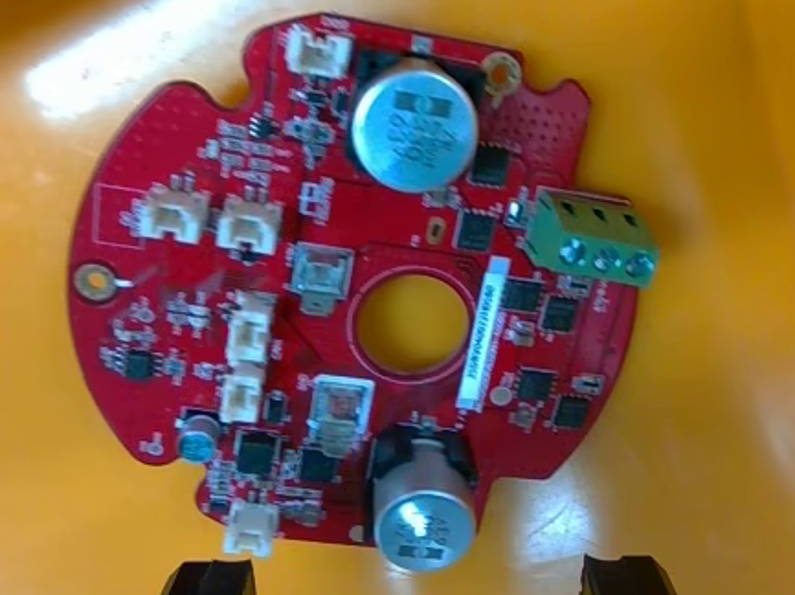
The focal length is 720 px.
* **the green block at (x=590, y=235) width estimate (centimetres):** 1.9
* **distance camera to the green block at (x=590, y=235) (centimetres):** 10.1
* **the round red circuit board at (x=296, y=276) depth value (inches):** 4.4
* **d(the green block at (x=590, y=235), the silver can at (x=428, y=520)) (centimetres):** 5.1
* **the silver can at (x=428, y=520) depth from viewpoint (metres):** 0.112
